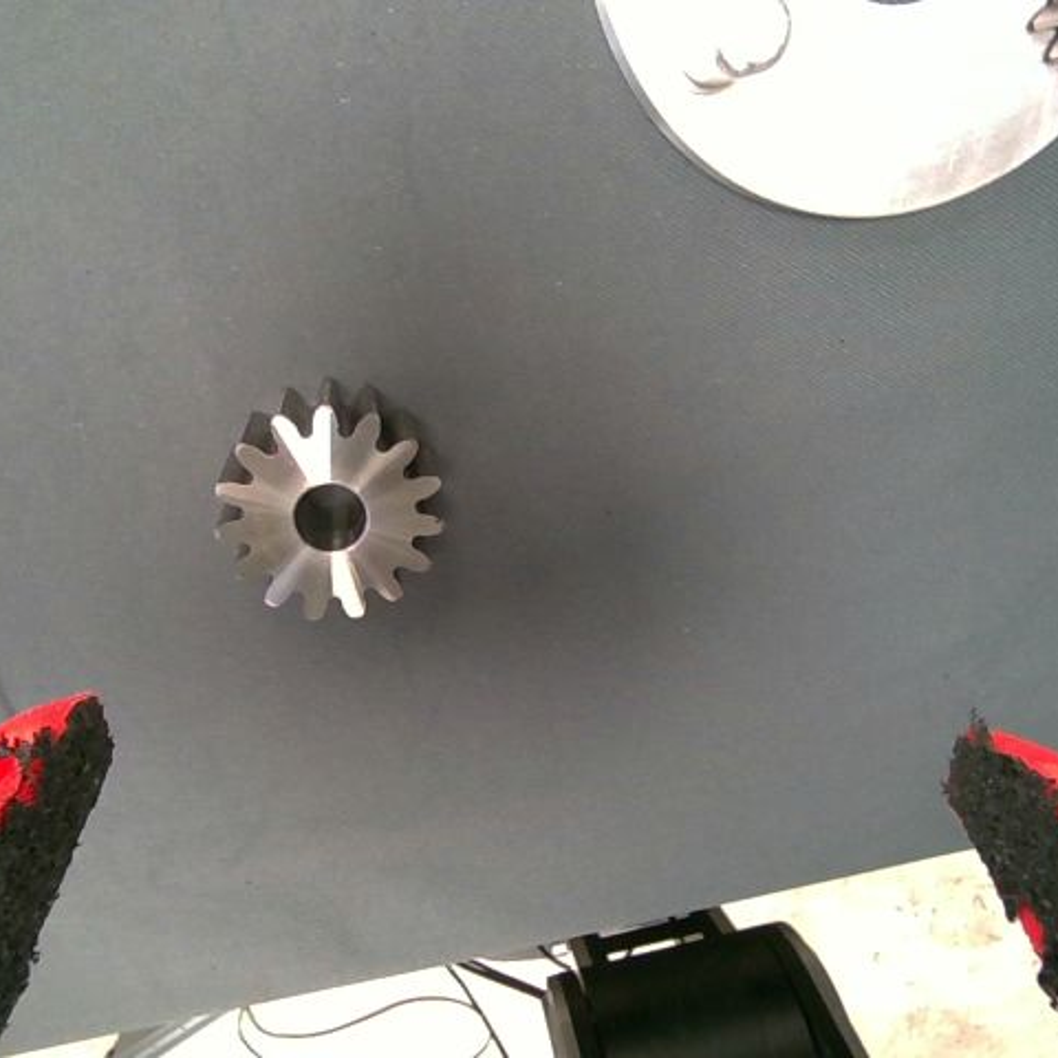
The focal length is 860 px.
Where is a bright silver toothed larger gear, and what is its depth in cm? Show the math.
Position in the image: (329, 514)
Endpoints: (266, 417), (398, 597)
Apparent size = √((398 - 266)² + (597 - 417)²) = 223 px
Physical size ≈ 5.2 cm
Distance from the camera = focal length · physical size / apparent size = 860 · 5.2 / 223 = 20.1 cm
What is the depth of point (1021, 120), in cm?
20.4
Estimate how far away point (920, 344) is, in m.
0.232
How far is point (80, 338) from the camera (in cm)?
20.6
